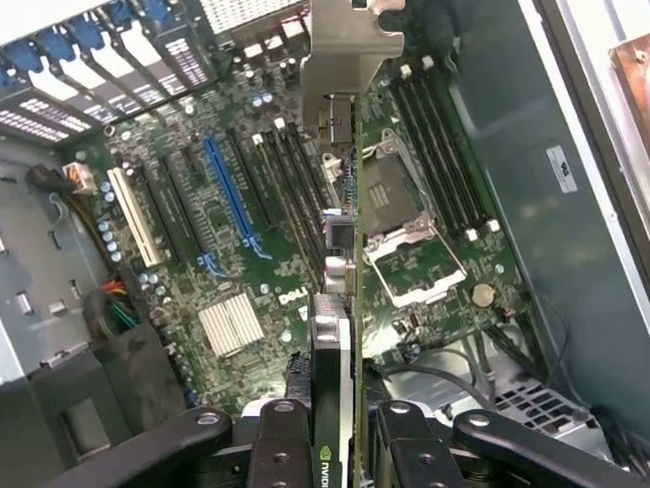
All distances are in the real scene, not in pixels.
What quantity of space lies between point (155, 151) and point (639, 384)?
39.3 cm

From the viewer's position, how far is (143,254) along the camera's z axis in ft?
1.196

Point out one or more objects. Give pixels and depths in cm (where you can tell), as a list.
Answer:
- gpu (343, 245)
- bracket (343, 44): 12.0 cm
- motherboard (235, 221): 38.2 cm

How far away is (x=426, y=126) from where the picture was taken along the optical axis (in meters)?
0.388

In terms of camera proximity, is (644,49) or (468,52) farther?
(644,49)

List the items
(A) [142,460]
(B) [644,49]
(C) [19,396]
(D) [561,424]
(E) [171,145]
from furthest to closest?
(B) [644,49], (E) [171,145], (D) [561,424], (C) [19,396], (A) [142,460]

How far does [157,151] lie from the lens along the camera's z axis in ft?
1.238

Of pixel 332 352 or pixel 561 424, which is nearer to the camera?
pixel 332 352

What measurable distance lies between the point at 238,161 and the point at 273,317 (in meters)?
0.135

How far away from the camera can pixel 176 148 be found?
0.378 meters

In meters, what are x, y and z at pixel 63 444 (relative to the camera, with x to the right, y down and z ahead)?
(-0.143, 0.109, 0.241)

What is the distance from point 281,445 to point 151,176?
1.100ft

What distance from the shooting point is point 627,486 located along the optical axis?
0.078 metres

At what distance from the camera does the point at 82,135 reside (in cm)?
36.9

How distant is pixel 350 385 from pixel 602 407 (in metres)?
0.322

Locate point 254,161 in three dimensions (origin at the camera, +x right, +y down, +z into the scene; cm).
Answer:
(-6.0, -7.0, 38.1)

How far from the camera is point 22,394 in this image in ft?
0.770

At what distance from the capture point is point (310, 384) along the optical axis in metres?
0.131
